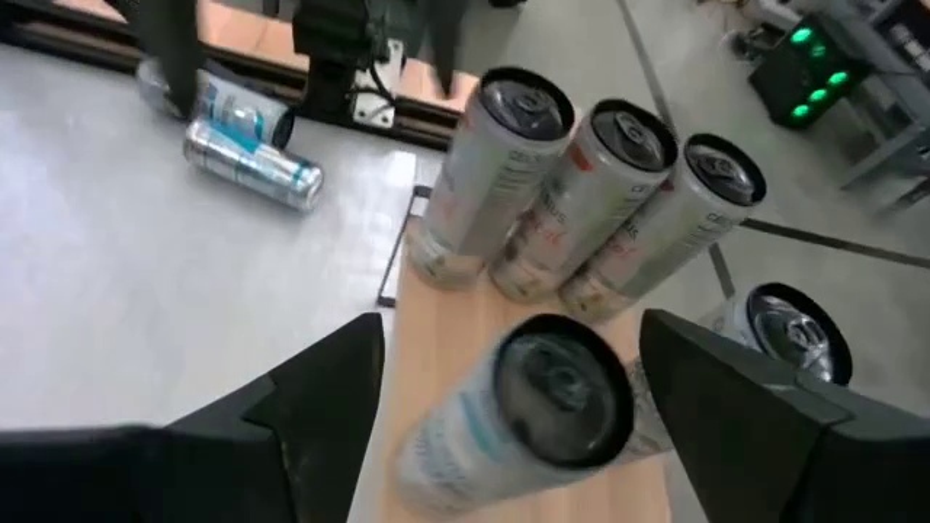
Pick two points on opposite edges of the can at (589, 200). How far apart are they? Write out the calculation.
Real size ≈ 15.6 cm
Edges: (523, 302), (648, 112)
Apparent size = √((648 - 523)² + (302 - 112)²) = 227 px
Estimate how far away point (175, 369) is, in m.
0.40
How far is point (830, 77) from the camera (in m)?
2.67
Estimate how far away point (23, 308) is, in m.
0.39
